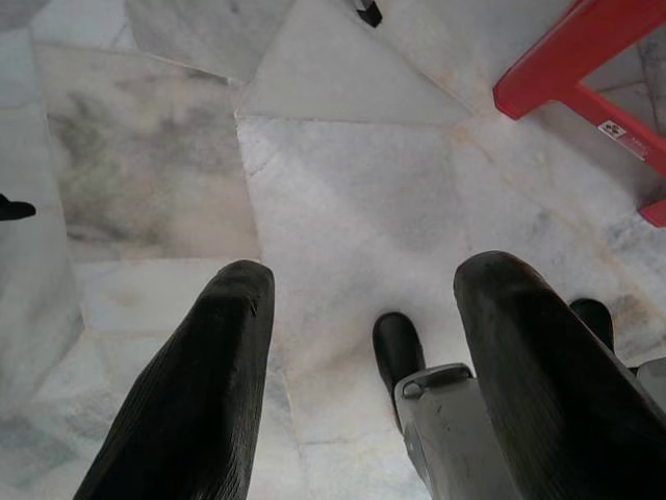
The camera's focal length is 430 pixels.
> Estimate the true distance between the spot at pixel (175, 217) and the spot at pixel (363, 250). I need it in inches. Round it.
12 inches
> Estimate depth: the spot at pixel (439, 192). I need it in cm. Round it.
65 centimetres
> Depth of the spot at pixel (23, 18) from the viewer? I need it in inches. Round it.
28 inches
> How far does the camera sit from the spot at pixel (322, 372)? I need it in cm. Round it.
66 centimetres
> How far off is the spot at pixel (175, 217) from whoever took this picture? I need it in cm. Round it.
68 centimetres
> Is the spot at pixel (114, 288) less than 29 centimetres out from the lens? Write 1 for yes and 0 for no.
0
